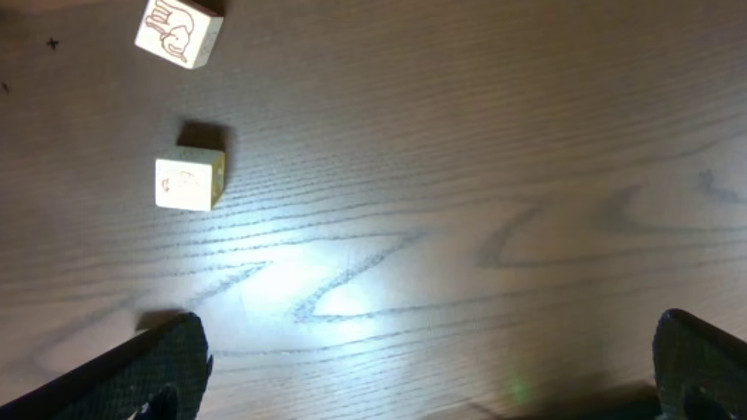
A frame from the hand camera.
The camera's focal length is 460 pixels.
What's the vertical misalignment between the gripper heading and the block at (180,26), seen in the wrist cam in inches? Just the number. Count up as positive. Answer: +1.8
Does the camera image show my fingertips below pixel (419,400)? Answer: no
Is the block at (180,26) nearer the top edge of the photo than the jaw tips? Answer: yes
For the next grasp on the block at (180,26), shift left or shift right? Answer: left
